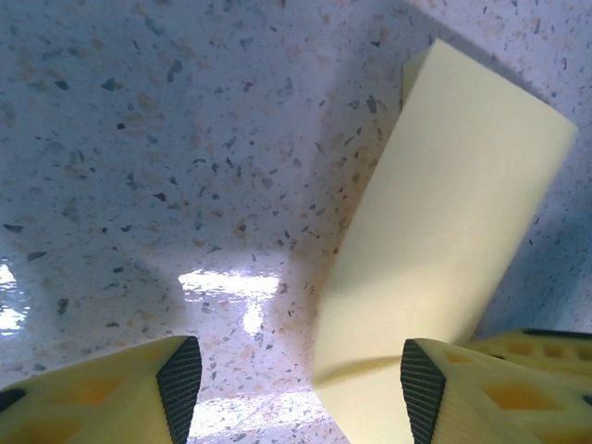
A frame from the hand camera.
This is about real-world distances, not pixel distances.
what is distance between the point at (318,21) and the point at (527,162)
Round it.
About 4 inches.

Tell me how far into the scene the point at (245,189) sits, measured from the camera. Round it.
About 4 inches.

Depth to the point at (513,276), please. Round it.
About 6 inches.

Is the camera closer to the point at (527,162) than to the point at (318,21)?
No.

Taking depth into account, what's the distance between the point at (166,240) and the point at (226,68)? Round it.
About 2 inches.

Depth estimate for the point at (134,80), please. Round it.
About 3 inches.

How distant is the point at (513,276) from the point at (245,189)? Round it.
About 5 inches.

